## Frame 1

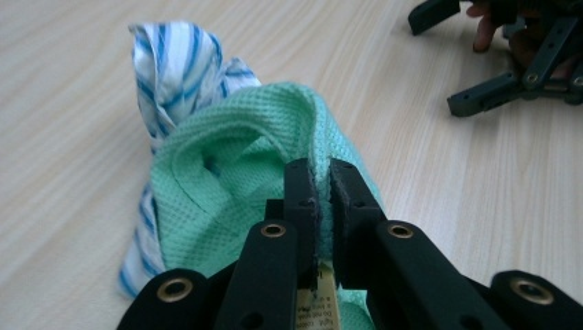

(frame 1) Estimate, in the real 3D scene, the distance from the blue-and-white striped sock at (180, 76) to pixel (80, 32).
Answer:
~157 mm
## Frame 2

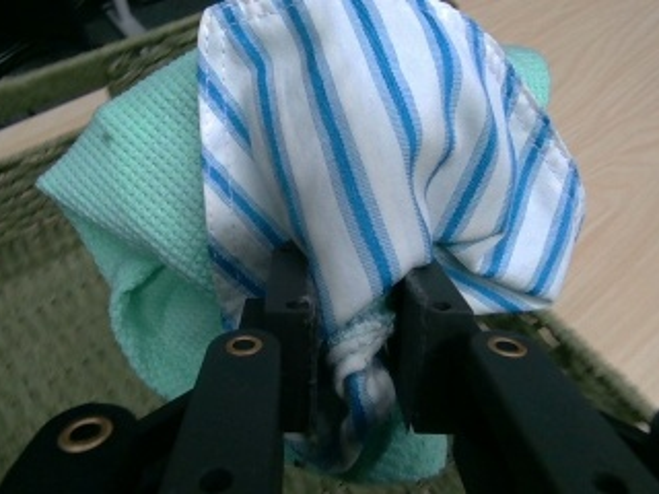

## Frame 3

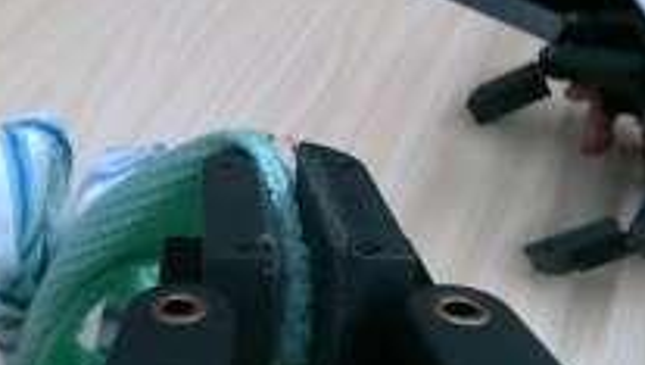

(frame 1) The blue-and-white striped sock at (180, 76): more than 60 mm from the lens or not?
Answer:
yes
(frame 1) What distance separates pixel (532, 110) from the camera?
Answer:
~242 mm
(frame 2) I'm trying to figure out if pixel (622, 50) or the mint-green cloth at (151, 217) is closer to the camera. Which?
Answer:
the mint-green cloth at (151, 217)
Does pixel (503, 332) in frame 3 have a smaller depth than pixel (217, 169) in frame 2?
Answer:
yes
